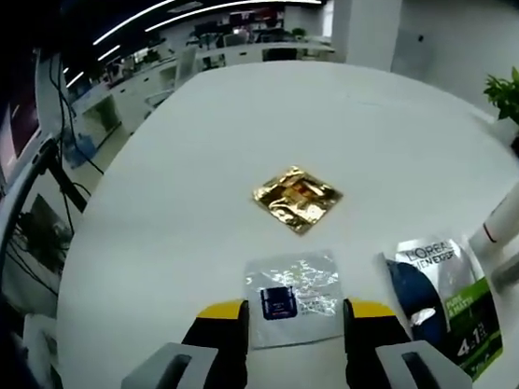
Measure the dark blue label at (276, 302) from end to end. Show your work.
Actual size ≈ 2.3 cm
Opposite edges: (262, 305), (295, 300)
Apparent size = sqrt((295 - 262)^2 + (305 - 300)^2) = 33 px
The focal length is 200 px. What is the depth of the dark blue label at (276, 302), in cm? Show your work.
Depth = focal length * actual size / apparent size = 200 * 2.3 / 33 = 13.9 cm
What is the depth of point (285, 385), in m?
0.09
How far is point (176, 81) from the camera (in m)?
1.07
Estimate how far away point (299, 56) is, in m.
2.33
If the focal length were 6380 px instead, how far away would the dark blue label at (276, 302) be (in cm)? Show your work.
Depth = focal length * actual size / apparent size = 6380 * 2.3 / 33 = 444.7 cm
